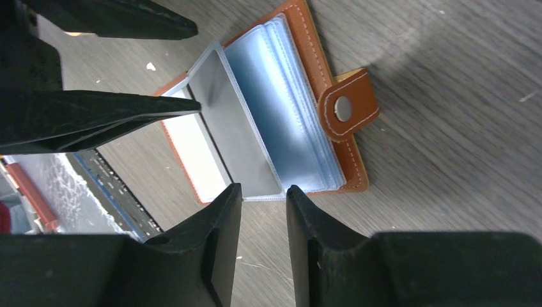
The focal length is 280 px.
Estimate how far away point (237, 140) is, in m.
0.170
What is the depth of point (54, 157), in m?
0.497
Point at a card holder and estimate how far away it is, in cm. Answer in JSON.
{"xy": [273, 114], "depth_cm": 15.3}
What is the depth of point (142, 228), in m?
0.380
